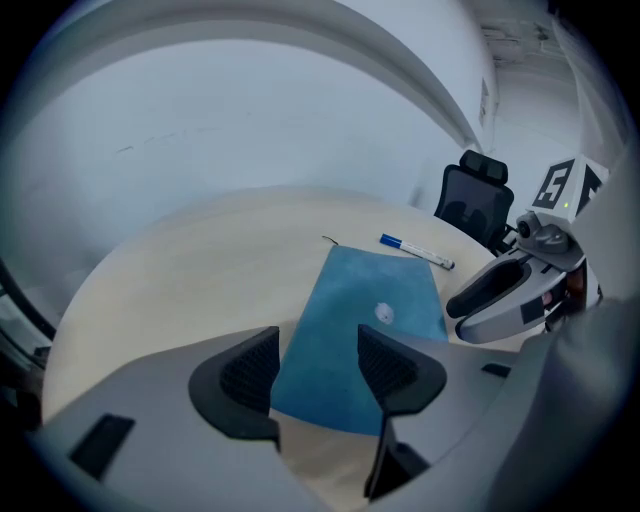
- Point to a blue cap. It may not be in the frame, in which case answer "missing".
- column 390, row 241
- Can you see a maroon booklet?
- No
